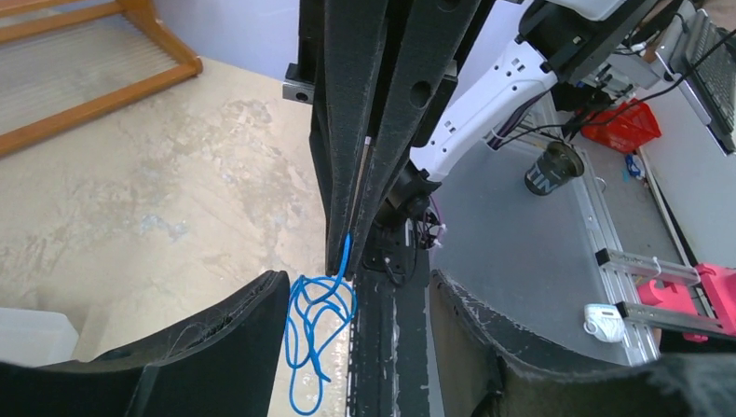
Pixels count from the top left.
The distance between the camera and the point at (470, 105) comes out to 19.1 in.
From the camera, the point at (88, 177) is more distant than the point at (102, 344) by 3.7 in.
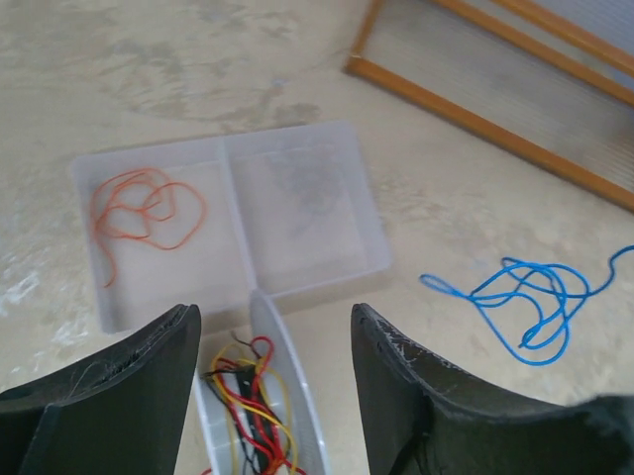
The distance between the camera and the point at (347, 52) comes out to 22.4 in.
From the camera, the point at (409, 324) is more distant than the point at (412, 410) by 16.9 in.
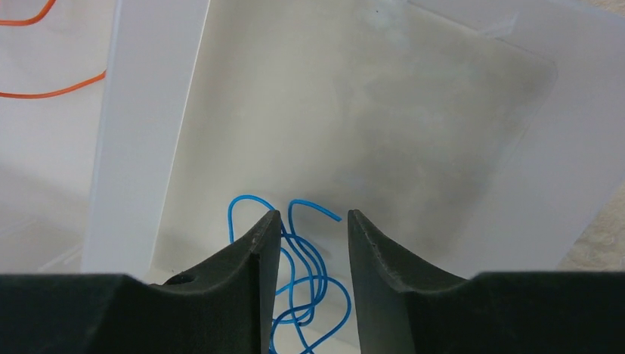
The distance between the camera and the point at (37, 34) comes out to 5.9 in.
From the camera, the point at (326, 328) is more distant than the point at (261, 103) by 1.3 in.
